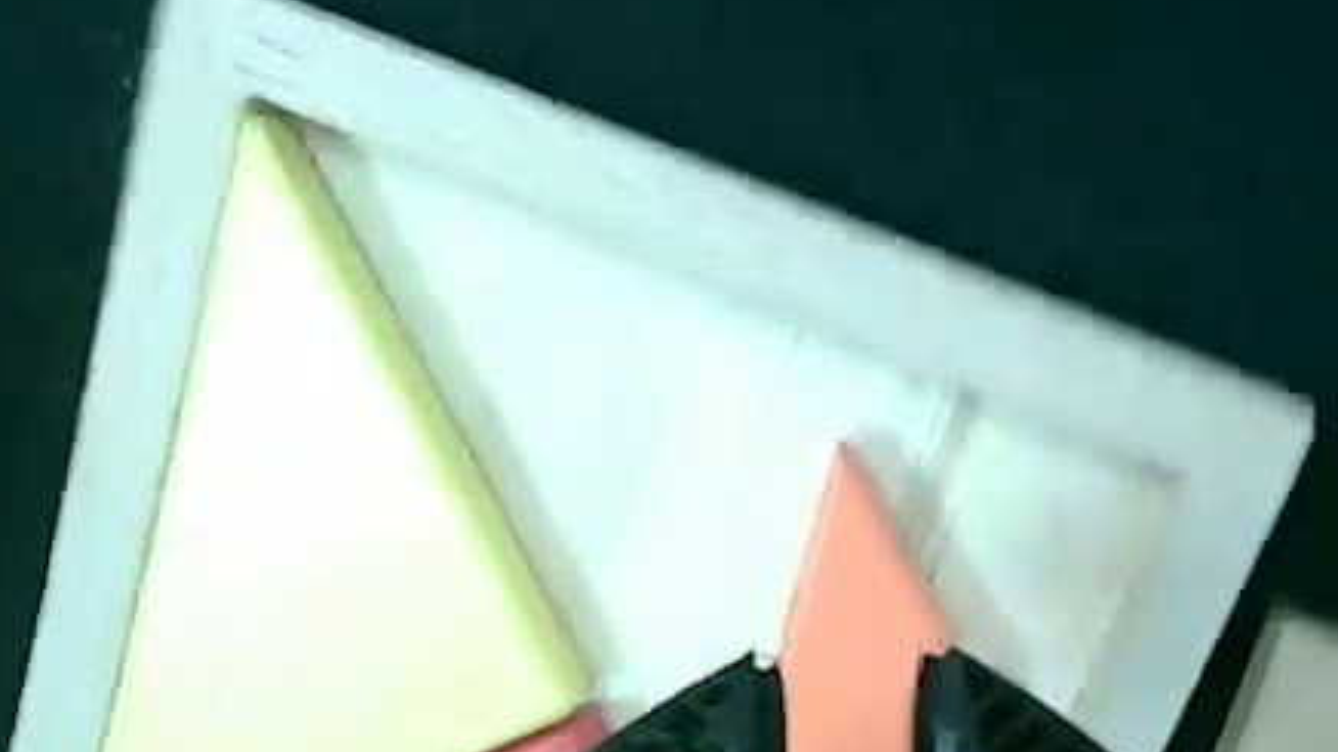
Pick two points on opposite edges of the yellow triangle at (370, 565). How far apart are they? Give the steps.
Physical span: about 4.2 cm
Endpoints: (154, 517), (549, 606)
Span in the image = sqrt((549 - 154)^2 + (606 - 517)^2) = 405 px
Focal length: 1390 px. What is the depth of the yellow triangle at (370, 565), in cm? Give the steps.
Distance = focal length * physical span / span in the image = 1390 * 4.2 / 405 = 14.4 cm
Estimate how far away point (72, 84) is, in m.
0.142
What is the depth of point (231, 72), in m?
0.136
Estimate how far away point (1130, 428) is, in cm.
14.1
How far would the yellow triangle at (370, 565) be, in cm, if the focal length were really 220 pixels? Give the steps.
Distance = focal length * physical span / span in the image = 220 * 4.2 / 405 = 2.3 cm
